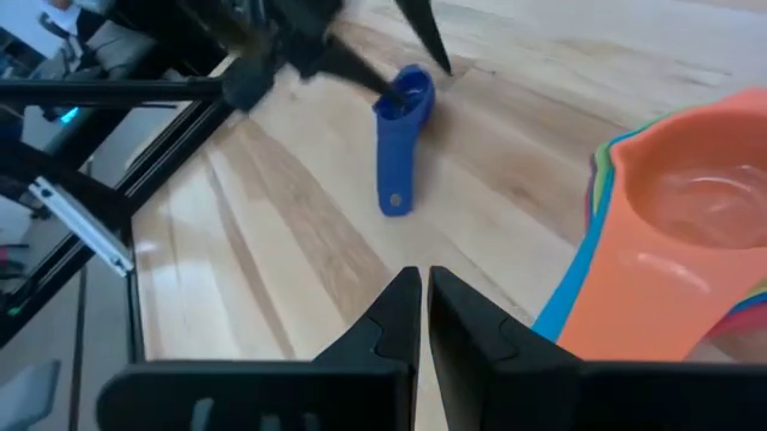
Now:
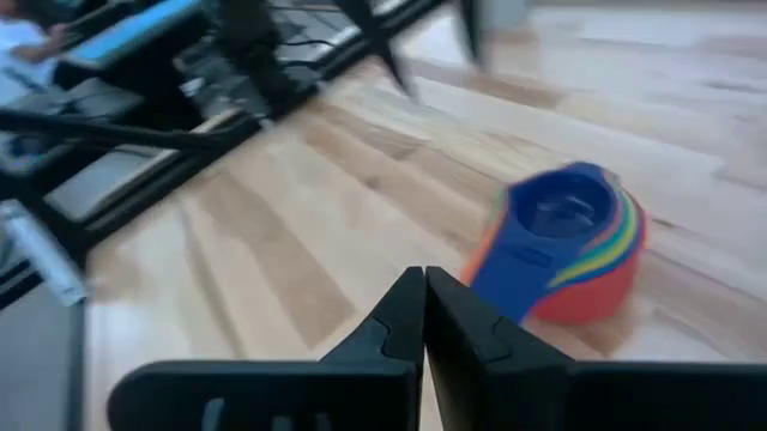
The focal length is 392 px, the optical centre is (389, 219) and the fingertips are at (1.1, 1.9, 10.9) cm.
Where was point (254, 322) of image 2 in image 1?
[290, 295]
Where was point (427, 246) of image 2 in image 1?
[488, 207]
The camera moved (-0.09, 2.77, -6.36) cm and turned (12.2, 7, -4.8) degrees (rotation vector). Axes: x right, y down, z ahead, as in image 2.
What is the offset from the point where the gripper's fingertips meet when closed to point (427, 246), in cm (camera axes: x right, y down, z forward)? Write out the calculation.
In image 1: (488, 207)
Lens distortion: small
With the camera's turn undone = (488, 207) rotated by (-12.2, -7, 4.8) degrees = (437, 297)
Shift in y = 297 - 246 = 51 px
Pixels from centre = 297 - 219 = 78 px
Depth = (focal length * move down - pixels from centre * move ahead) / shift = (392 * 2.77 - 78 * (-6.36)) / 51 = (1085.84 - (-496.08)) / 51 = 1581.92 / 51 = 31.0 cm
Right of the camera = (x - centre x) * depth / focal length = (427 - 389) * 31.0 / 392 = 3.0 cm
Down from the camera = (y - centre y) * depth / focal length = (246 - 219) * 31.0 / 392 = 2.1 cm
From the fingertips = (right, down, depth) - fingertips = (3.0, 2.1, 31.0) - (1.1, 1.9, 10.9) = (1.9, 0.2, 20.1) cm
If I closed now, would that point be between the fingertips? no
